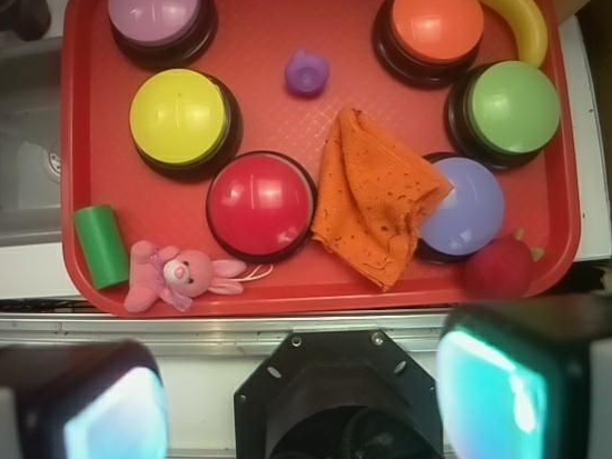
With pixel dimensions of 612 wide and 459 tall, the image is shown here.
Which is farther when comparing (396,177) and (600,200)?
(600,200)

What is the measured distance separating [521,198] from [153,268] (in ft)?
0.99

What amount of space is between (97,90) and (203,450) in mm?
307

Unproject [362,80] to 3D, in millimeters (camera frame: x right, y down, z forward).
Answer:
(46, -122, 298)

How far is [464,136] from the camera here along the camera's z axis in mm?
283

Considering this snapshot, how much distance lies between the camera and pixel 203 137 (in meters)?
0.27

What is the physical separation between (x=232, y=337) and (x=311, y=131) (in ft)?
0.57

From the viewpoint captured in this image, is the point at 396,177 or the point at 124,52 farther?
the point at 124,52

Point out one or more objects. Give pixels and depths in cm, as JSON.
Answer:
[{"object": "cloth", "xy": [372, 196], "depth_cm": 26.0}, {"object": "plush", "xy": [174, 277], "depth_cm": 27.0}, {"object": "tray", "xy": [300, 282], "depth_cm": 29.1}, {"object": "cylinder", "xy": [100, 245], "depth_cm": 27.1}]

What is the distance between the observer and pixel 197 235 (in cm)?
29.2

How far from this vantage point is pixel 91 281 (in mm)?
282

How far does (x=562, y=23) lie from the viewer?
0.31 metres

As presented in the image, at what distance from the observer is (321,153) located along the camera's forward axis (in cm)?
29.5

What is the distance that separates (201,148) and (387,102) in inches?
6.00

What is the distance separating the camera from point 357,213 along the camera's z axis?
275mm

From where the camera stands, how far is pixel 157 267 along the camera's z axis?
0.906 ft

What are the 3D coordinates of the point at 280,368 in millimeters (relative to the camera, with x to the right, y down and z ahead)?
(-18, 102, 268)
